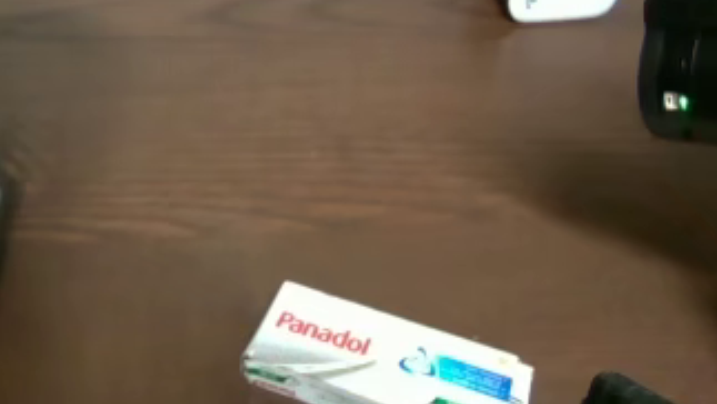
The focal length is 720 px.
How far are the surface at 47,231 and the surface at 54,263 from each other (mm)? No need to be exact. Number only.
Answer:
26
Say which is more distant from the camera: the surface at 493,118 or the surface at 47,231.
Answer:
surface at 493,118
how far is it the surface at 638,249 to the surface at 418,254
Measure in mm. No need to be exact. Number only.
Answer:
125
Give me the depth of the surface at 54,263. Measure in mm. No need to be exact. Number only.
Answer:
406
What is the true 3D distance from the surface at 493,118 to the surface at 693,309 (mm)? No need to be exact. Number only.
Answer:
173
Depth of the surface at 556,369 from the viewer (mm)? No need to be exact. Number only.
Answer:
385
